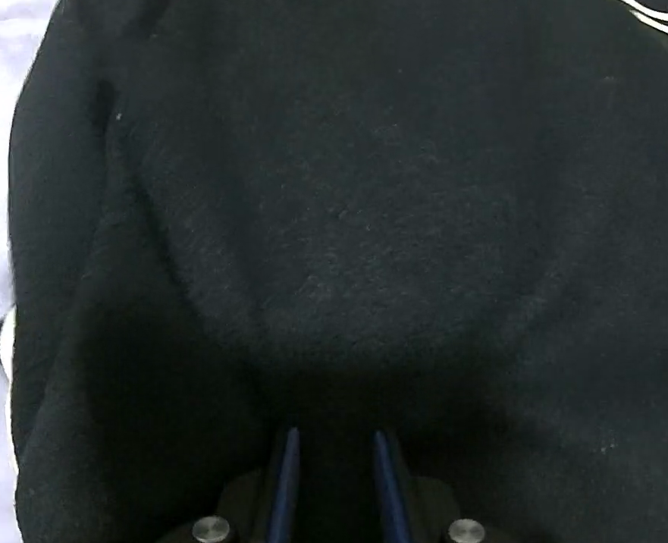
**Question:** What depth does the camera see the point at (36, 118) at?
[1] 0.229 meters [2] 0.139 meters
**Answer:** 2

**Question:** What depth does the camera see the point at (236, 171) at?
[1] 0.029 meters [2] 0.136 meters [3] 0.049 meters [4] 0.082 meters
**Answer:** 2

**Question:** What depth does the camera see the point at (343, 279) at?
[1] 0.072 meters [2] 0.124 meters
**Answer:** 2

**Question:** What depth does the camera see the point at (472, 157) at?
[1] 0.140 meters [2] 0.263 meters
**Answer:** 1

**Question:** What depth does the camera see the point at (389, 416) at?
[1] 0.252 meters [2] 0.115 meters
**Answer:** 2

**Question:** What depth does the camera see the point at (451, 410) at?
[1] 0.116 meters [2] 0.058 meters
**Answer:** 1

